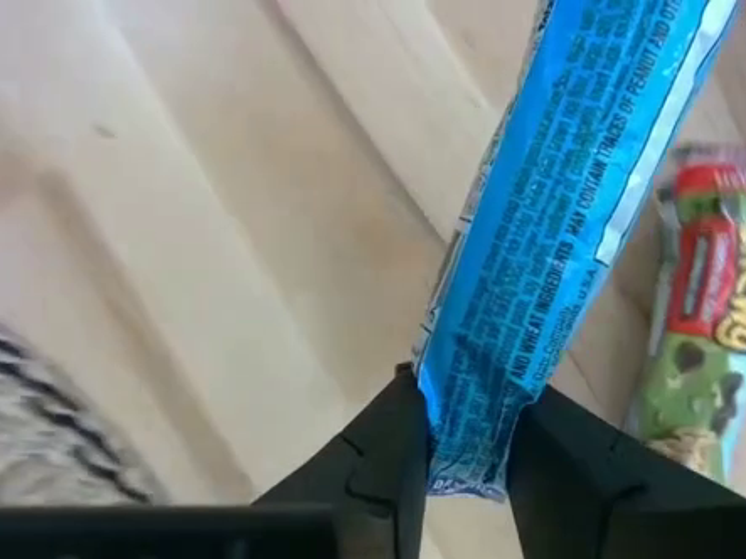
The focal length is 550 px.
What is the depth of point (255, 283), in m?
0.177
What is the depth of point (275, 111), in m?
0.173
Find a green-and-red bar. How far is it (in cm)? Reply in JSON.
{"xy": [713, 312], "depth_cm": 13.5}
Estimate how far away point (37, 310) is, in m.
0.188
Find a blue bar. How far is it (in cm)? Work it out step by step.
Position in the image: (578, 202)
Edge pixels: (471, 193), (613, 261)
Size in the image = √((613 − 471)² + (261 − 193)²) = 157 px
True size ≈ 2.5 cm
Depth = focal length × true size / size in the image = 550 × 2.5 / 157 = 8.8 cm
